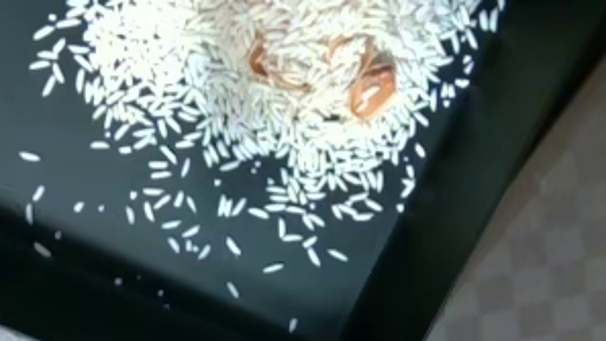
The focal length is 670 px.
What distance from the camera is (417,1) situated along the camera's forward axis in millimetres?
208

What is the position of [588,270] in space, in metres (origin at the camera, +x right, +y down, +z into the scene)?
(0.096, 0.034, 0.230)

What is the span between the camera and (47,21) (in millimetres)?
199

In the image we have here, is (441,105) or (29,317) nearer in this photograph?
(29,317)

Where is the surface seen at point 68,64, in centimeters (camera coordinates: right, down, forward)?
(-7.2, -3.3, 20.1)

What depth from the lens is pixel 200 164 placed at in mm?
210

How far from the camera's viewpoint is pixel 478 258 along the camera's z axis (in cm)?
22.5

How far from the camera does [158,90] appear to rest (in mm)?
205

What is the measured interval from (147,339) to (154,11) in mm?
100

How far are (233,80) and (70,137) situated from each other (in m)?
0.054

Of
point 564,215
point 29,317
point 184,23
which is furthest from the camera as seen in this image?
point 564,215

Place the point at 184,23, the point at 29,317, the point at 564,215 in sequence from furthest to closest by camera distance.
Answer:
the point at 564,215 → the point at 184,23 → the point at 29,317

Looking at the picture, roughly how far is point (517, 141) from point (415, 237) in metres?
0.044

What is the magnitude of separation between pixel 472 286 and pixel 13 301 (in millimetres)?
147

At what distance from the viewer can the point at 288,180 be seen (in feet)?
0.701

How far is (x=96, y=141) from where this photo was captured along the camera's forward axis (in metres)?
0.206

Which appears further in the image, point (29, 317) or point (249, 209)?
point (249, 209)

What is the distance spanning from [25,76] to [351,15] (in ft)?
0.332

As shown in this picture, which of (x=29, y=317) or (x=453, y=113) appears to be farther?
(x=453, y=113)

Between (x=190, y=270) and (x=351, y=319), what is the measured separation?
0.056 m

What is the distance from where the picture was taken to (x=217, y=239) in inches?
8.43

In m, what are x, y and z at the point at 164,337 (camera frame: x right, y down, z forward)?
(-0.044, 0.053, 0.203)

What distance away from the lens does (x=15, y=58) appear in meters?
0.199
